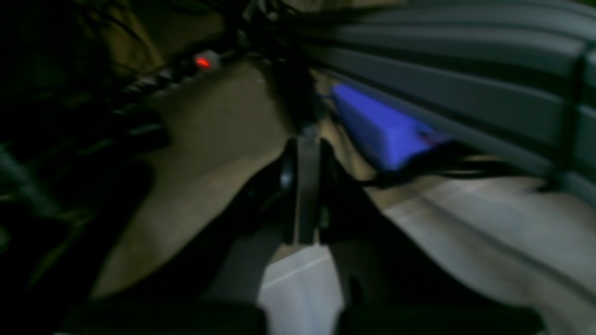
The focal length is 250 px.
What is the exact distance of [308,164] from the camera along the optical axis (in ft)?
0.321

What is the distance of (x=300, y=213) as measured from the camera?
100 mm

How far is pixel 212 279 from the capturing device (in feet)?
0.180

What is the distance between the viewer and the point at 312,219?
0.332ft

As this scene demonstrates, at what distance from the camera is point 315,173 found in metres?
0.098

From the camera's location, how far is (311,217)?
101 millimetres

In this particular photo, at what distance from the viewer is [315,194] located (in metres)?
0.098
